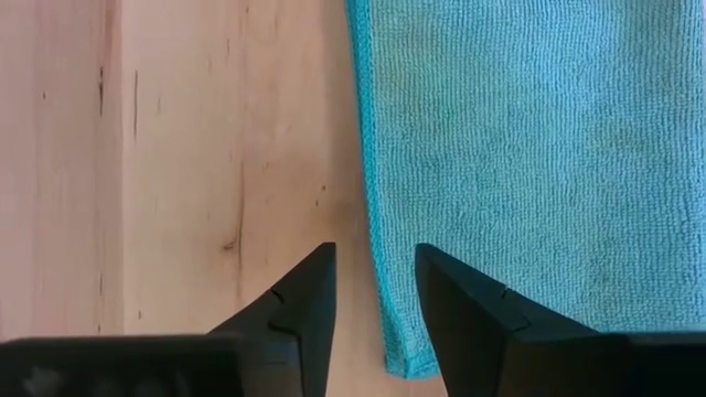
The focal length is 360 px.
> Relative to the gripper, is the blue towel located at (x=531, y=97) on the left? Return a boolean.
False
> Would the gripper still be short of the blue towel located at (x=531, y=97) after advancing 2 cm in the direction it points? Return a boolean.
True
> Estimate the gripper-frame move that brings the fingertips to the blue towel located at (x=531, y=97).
Right: 6.3 cm / up: 4.3 cm / forward: 5.7 cm
